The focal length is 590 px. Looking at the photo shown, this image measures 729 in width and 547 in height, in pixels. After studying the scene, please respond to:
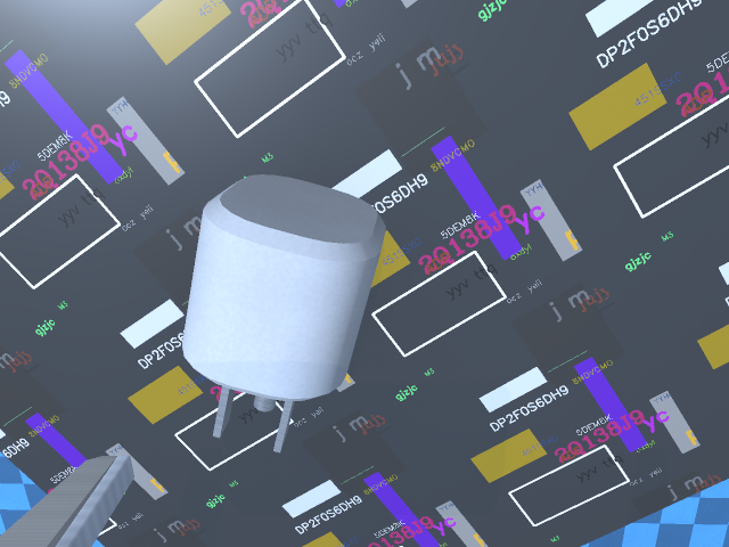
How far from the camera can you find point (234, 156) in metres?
0.13

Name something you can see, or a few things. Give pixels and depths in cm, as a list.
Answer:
- plug (279,291): 9.9 cm
- box (522,293): 13.5 cm

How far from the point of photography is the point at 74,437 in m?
0.16

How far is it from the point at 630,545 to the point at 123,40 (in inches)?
8.77

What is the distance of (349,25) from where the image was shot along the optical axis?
11.8cm

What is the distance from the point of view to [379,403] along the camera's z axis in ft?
0.49

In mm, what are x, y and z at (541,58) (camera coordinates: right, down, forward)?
(36, -43, 117)

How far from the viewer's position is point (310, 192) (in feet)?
0.40

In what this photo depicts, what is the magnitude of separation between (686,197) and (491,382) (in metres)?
0.06

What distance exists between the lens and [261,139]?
128 millimetres

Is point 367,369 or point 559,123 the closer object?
point 559,123

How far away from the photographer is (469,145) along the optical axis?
12.4cm

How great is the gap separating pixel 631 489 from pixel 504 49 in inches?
4.60

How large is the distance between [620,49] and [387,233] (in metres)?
0.06

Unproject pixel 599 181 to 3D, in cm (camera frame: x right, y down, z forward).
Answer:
(5.1, -2.0, 12.4)

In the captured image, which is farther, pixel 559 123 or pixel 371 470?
pixel 371 470

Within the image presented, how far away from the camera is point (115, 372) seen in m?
0.15
